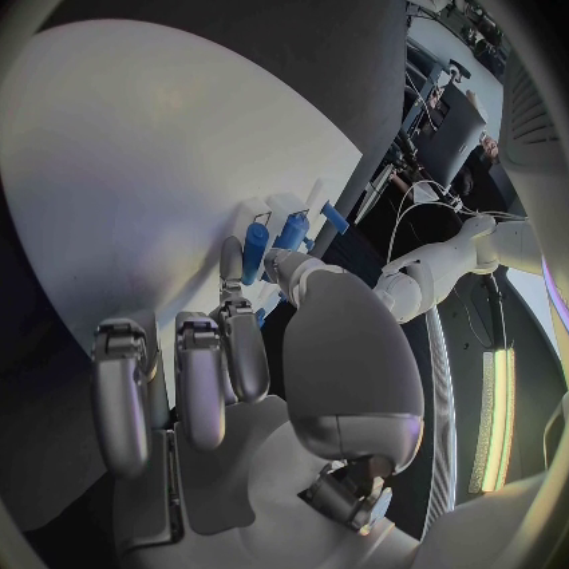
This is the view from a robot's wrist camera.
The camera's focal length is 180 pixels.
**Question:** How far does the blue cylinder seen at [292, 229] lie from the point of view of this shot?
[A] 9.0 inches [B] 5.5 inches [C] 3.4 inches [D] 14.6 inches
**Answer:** [B] 5.5 inches

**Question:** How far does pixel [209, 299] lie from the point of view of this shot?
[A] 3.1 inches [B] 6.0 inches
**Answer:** [B] 6.0 inches

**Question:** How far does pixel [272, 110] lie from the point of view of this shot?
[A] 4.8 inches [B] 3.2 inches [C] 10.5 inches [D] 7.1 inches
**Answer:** [B] 3.2 inches

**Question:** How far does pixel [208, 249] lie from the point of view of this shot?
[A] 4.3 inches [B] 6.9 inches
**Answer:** [A] 4.3 inches

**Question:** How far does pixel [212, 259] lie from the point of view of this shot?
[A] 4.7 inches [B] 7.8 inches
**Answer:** [A] 4.7 inches

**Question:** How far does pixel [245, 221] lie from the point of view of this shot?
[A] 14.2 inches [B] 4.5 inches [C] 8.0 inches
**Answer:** [B] 4.5 inches

